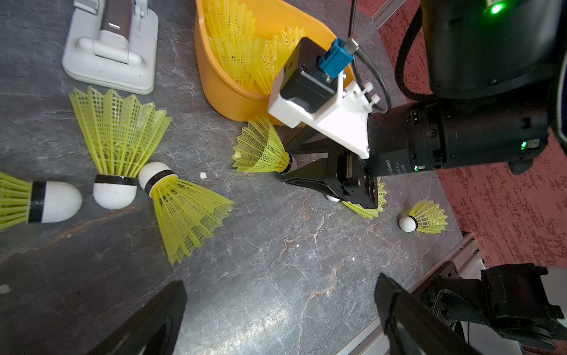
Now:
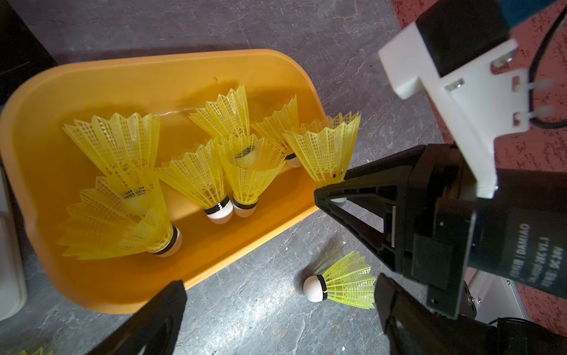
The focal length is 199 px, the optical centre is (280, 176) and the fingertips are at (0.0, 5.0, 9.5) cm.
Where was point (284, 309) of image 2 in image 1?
[309, 200]
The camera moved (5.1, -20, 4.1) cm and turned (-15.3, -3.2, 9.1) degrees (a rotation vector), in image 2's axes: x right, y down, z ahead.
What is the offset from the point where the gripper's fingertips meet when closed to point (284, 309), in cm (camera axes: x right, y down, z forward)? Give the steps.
Same point in image 1: (309, 200)
Lens distortion: small
Without the rotation = (309, 200) rotated by (15.3, 3.2, -9.1) degrees = (320, 141)
Disparity in y = 141 − 309 = -168 px
Pixels from centre = 141 − 176 = -35 px
Depth = (focal length × move down − pixels from centre × move ahead) ÷ disparity = (199 × (-20) − (-35) × 4.1) ÷ (-168) = (-3980 − (-143.5)) ÷ (-168) = -3836.5 ÷ (-168) = 22.8 cm
Right of the camera ≈ 0.4 cm
Down from the camera ≈ 14.3 cm
Offset = (right, down, depth) − fingertips = (0.4, 14.3, 22.8) − (0.0, 5.0, 9.5) = (0.4, 9.3, 13.3) cm
Between the fingers? no
